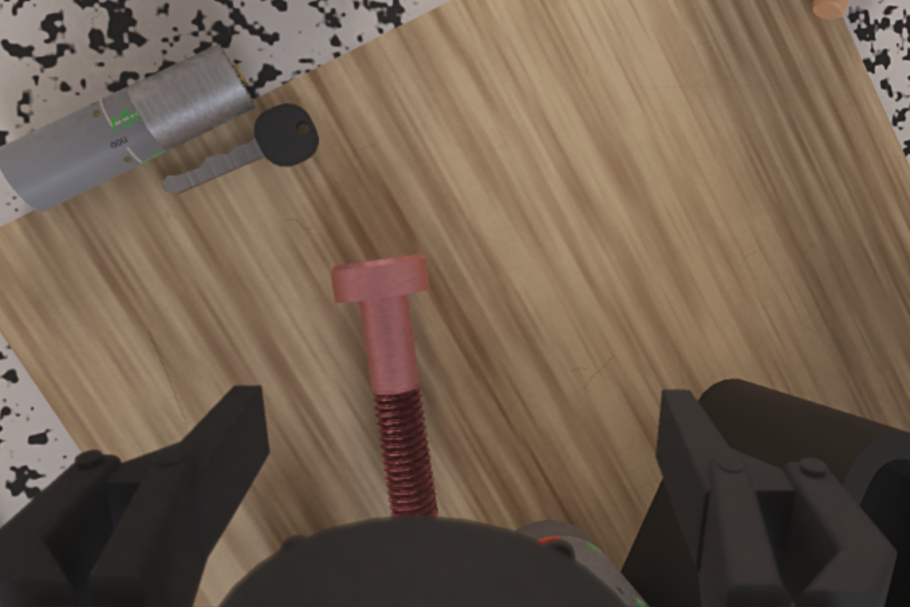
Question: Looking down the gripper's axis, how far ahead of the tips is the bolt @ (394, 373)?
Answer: 5.1cm.

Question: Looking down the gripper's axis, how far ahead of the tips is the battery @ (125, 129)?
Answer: 5.9cm.

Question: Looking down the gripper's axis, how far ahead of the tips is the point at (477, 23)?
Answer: 11.4cm.

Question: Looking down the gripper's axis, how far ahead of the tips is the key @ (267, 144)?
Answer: 8.3cm.

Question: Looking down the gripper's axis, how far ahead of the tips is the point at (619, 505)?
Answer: 7.3cm.

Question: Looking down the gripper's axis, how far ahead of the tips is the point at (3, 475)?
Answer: 3.9cm.

